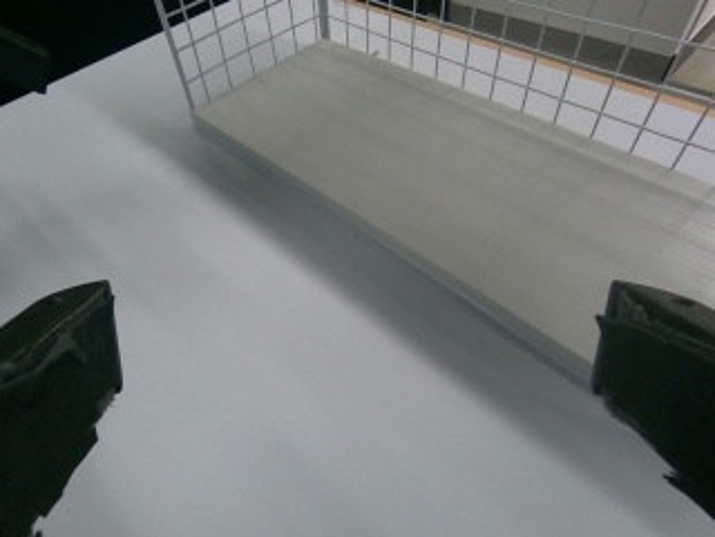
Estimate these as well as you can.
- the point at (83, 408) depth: 72 mm
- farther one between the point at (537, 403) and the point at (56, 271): the point at (56, 271)
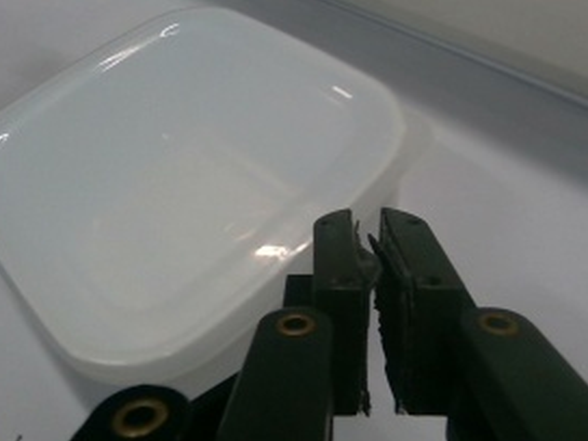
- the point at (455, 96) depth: 223 mm
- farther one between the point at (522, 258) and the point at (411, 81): the point at (411, 81)
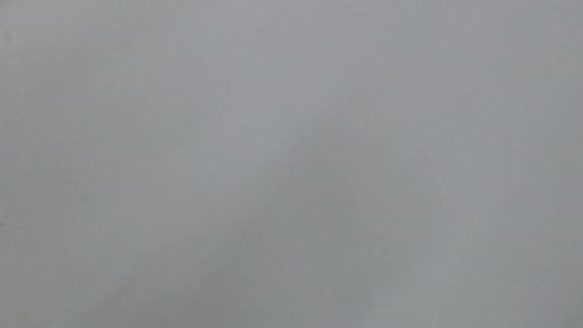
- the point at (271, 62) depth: 198 mm
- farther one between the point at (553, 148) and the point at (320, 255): the point at (553, 148)
